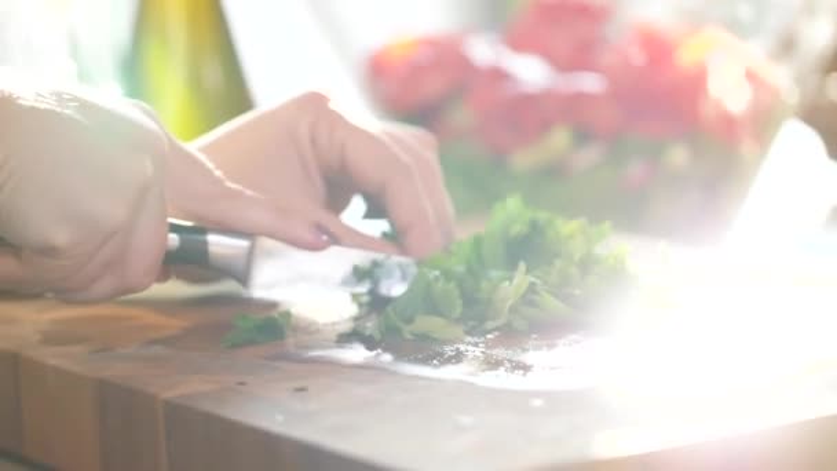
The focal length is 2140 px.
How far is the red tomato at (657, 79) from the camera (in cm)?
160.0
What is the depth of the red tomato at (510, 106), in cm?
165.5
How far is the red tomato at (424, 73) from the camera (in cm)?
172.9
